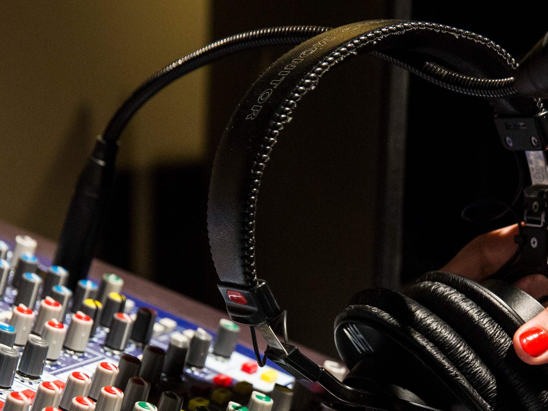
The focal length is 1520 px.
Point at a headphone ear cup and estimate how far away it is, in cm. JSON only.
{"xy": [506, 363], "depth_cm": 68.6}
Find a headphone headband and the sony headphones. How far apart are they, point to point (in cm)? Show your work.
Headphone headband: pixel (275, 116), depth: about 66.2 cm
Sony headphones: pixel (437, 316), depth: about 69.7 cm
Offset in the image plane: about 11.3 cm
Depth offset = 69.7 - 66.2 = 3.5 cm
Straight-line distance = sqrt(offset in the image plane^2 + depth offset^2) = sqrt(11.3^2 + 3.5^2) = 11.8 cm
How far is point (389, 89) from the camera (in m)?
0.938
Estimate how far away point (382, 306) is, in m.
0.703
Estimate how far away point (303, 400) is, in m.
0.773
